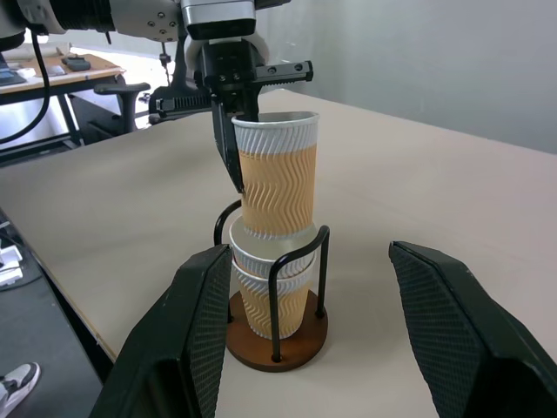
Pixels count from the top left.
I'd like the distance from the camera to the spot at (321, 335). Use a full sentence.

The picture puts the spot at (321, 335) at a depth of 31.4 cm.

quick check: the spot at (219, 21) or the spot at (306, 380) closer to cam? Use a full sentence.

Of the spot at (219, 21) and the spot at (306, 380), nearest the camera position is the spot at (219, 21).

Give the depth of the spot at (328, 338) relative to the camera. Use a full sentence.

The z-distance from the camera to the spot at (328, 338) is 32.0 cm.

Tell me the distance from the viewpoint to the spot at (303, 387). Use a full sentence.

The distance between the lens and the spot at (303, 387) is 28.4 cm.

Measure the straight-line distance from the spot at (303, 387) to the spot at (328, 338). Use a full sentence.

The actual distance between the spot at (303, 387) and the spot at (328, 338) is close to 5.3 cm.

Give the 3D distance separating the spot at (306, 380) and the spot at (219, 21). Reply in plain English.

Straight-line distance, the spot at (306, 380) to the spot at (219, 21): 28.4 cm.

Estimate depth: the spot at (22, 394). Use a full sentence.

The spot at (22, 394) appears at a camera distance of 102.3 cm.

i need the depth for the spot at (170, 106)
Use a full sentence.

The range from the camera to the spot at (170, 106) is 28.3 cm.

